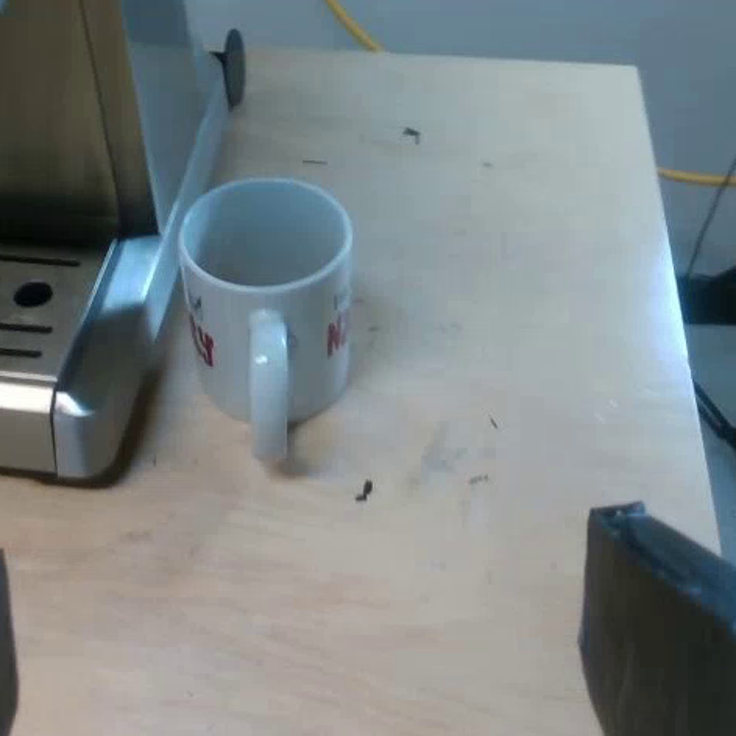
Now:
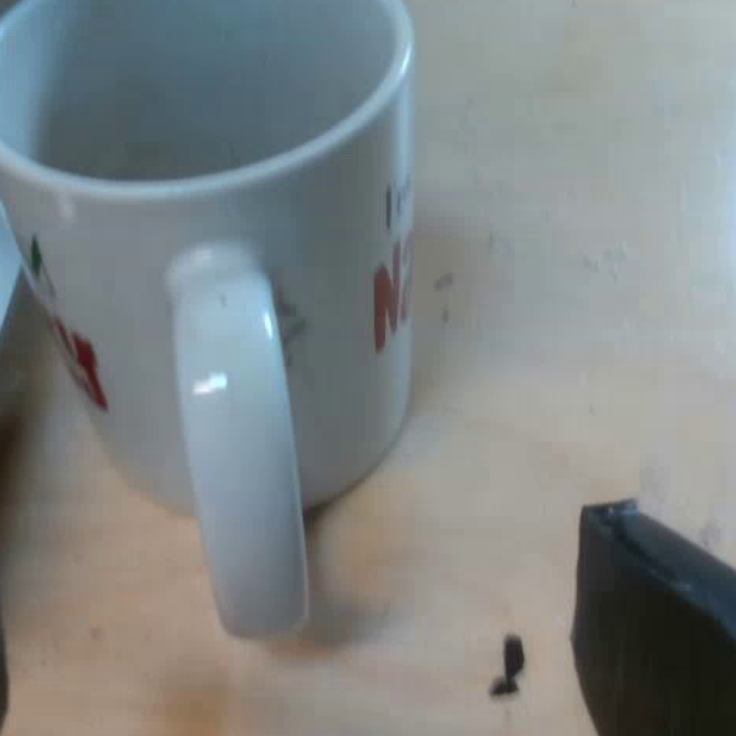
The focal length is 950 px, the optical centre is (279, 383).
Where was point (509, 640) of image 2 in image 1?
[367, 481]
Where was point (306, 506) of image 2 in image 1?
[291, 416]
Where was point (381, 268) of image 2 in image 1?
[331, 324]
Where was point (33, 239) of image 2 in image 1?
[199, 297]
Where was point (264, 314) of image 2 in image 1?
[282, 338]
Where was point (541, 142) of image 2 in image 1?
[437, 260]
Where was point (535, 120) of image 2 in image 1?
[437, 247]
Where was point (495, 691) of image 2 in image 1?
[357, 498]
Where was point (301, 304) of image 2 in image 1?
[297, 334]
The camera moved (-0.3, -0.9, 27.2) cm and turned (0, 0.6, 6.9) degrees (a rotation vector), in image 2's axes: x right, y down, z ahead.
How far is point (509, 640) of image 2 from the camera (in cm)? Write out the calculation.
Same point in image 1: (367, 481)
Lens distortion: small
With the camera's turn undone = (367, 481) rotated by (0, -0.6, -6.9) degrees = (368, 470)
Parallax in y = 470 - 640 = -170 px
Pixels from centre = 470 - 383 = 87 px
Depth = (focal length × move down - pixels from centre × move ahead) / parallax = (950 × (-0.9) - 87 × 27.2) / (-170) = (-855 - 2366.4) / (-170) = -3221.4 / (-170) = 18.9 cm
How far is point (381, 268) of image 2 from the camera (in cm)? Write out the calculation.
Same point in image 1: (331, 324)
Lens distortion: small
With the camera's turn undone = (331, 324) rotated by (0, -0.6, -6.9) degrees = (314, 319)
Parallax in x = 314 - 381 = -67 px
Pixels from centre = 314 - 279 = 35 px
Depth = (focal length × move right - pixels from centre × move ahead) / parallax = (950 × (-0.3) - 35 × 27.2) / (-67) = (-285 - 952) / (-67) = -1237 / (-67) = 18.5 cm
